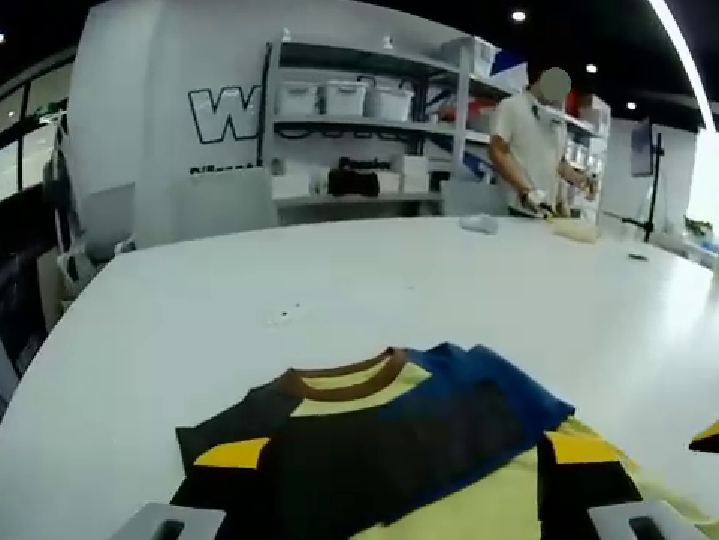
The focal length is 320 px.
Give the depth of the brown collar @ [343, 379] relative to the camera.
Options: 0.10 m | 0.05 m | 0.32 m | 0.17 m
0.32 m
The person @ [534, 144] nearer to the lens than point [628, 115]?
Options: No | Yes
Yes
From this vantage point, how far off is point [588, 89]?
Options: 0.79 m | 1.67 m | 3.52 m
3.52 m
Tell me how far into the scene point [443, 326] sits, measured from the camera.
Options: 0.43 m | 0.75 m | 1.31 m
0.43 m
What distance separates point [299, 195] from the camera?
Options: 2.03 m | 1.17 m | 3.52 m | 6.10 m
2.03 m
